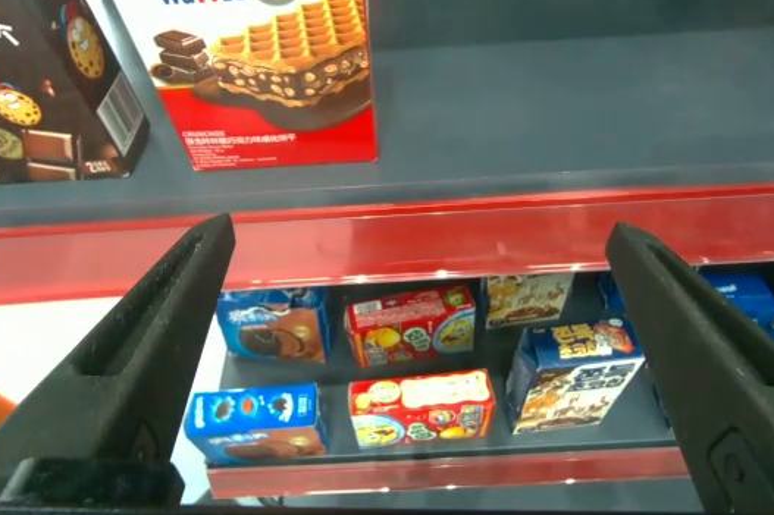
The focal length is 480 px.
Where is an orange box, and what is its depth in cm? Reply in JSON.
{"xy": [416, 410], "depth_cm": 48.2}
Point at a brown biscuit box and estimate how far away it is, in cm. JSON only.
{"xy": [27, 115], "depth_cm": 20.8}
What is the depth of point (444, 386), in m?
0.489
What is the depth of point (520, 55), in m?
0.300
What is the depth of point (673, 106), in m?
0.266
